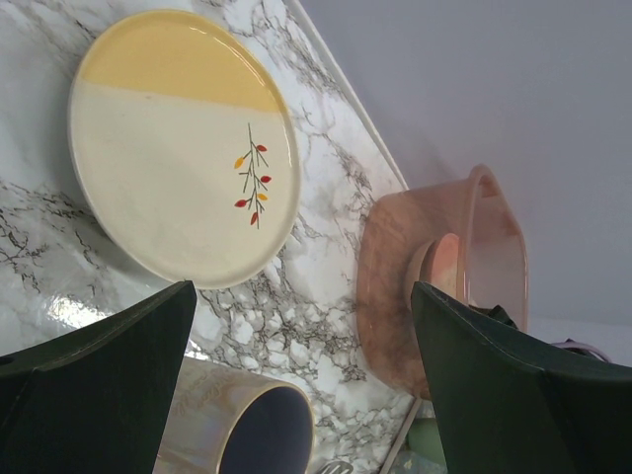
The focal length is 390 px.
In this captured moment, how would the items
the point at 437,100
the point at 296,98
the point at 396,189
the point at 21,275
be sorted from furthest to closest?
the point at 396,189, the point at 437,100, the point at 296,98, the point at 21,275

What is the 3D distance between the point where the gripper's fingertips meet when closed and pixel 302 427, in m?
0.159

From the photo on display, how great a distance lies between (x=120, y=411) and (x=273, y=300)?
1.020 feet

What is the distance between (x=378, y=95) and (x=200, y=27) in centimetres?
32.0

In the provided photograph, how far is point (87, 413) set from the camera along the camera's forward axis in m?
0.081

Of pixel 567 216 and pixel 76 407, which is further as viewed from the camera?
pixel 567 216

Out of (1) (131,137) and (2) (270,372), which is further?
(2) (270,372)

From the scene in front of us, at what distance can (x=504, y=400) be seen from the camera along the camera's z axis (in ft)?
0.248

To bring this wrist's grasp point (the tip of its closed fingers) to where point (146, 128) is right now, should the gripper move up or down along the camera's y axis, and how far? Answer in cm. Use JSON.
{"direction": "up", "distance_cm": 9.6}

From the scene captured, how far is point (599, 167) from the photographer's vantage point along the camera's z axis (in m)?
0.545

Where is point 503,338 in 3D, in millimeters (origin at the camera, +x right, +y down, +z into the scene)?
(42, 22, 88)

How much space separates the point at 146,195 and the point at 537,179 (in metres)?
0.577

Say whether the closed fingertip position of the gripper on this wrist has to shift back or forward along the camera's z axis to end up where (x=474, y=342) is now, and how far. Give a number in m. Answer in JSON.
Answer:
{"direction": "back", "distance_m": 0.060}

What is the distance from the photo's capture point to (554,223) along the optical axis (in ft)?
2.238

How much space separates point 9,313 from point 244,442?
0.173 meters

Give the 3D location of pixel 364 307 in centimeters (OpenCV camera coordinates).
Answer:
(6.6, 9.4, 55.2)

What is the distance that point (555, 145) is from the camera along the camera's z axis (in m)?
0.536

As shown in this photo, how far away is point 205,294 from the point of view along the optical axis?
337mm

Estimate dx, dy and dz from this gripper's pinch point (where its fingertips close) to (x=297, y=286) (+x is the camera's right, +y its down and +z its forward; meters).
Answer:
(-0.017, 0.032, 0.288)

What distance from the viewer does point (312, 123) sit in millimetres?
468

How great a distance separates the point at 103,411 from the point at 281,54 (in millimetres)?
419

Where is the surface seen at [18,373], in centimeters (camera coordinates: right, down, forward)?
(-5.0, 2.2, 6.4)

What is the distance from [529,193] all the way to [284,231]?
47.0 cm

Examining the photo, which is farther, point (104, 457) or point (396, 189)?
point (396, 189)

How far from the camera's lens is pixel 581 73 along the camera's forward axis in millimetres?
439

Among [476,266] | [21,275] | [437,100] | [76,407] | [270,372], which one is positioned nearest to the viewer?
[76,407]

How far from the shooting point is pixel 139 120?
258 mm
